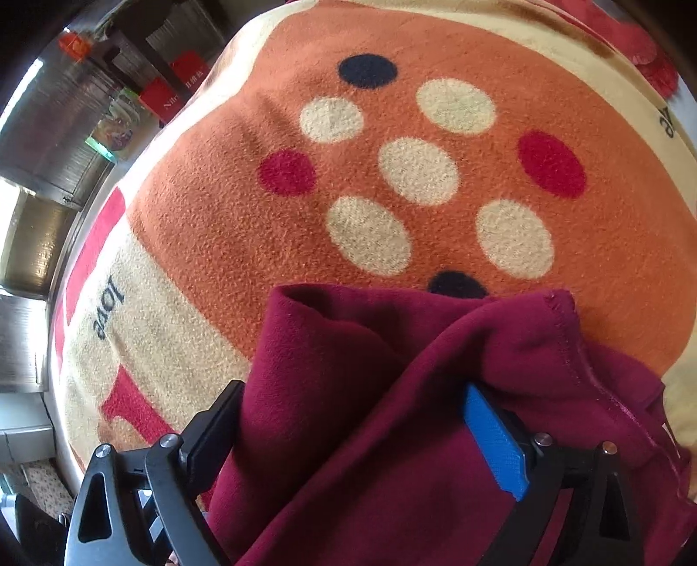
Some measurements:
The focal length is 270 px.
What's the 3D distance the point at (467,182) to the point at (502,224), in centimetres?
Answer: Straight line: 2.3 centimetres.
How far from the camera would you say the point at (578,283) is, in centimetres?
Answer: Estimated at 8.2 centimetres.
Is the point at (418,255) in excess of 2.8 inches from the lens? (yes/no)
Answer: Yes.
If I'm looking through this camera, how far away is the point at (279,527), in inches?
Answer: Roughly 3.3 inches from the viewpoint.
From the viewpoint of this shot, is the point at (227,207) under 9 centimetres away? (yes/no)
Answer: No.
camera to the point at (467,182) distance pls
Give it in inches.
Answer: The camera is 3.7 inches from the point at (467,182).
